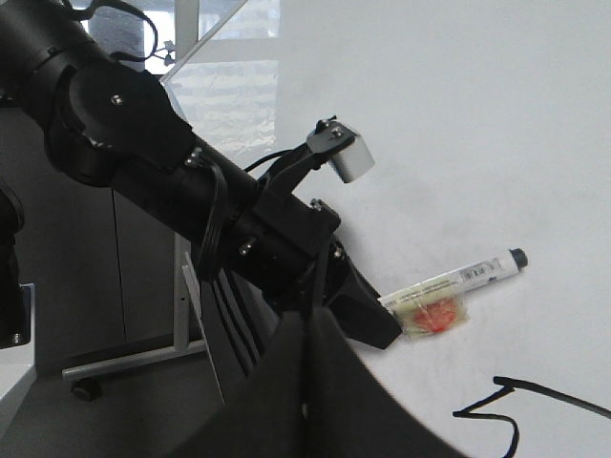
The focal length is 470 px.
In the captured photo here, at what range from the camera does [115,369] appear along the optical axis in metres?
1.368

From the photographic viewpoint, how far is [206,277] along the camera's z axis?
280 millimetres

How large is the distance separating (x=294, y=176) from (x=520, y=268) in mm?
165

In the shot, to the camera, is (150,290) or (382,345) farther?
(150,290)

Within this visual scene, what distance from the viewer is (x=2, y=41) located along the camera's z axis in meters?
0.253

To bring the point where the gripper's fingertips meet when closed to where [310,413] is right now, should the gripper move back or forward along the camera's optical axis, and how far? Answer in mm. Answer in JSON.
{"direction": "back", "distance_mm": 39}

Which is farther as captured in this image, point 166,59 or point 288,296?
point 166,59

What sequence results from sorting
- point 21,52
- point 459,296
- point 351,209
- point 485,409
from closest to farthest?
point 21,52
point 485,409
point 459,296
point 351,209

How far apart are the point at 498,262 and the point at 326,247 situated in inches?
4.93

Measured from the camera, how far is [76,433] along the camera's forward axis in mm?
1259

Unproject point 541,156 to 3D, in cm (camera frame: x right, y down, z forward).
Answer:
(17.2, -4.6, 34.8)

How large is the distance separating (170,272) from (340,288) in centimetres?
104.0

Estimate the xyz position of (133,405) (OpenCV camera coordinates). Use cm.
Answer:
(-49.8, 52.6, 133.3)

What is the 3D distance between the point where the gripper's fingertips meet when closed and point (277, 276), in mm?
182

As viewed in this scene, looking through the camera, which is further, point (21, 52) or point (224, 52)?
point (224, 52)

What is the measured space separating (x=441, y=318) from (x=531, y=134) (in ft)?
0.522

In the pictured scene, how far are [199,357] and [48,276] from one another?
0.499 m

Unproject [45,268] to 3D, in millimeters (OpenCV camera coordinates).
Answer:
(-627, 118, 1120)

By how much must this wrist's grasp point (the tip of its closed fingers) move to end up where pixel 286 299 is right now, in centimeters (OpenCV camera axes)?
(-1.5, 2.1, 18.9)

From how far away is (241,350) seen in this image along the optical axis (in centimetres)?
47.4

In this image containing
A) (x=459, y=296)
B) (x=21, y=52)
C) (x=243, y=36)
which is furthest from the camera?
(x=243, y=36)

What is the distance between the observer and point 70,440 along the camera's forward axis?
124.4 cm

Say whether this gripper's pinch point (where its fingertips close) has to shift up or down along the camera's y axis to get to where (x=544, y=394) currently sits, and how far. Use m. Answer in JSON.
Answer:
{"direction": "down", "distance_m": 0.071}

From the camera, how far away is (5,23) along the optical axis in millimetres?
251

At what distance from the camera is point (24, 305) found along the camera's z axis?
47.9cm

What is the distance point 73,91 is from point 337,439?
0.250 m

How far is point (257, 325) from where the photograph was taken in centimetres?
42.8
